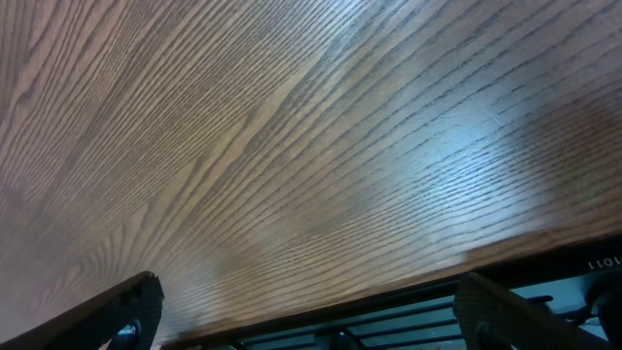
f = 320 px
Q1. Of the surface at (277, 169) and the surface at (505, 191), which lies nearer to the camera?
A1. surface at (505, 191)

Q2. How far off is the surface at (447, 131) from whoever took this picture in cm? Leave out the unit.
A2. 19.8

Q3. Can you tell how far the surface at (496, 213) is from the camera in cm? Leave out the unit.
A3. 21.8

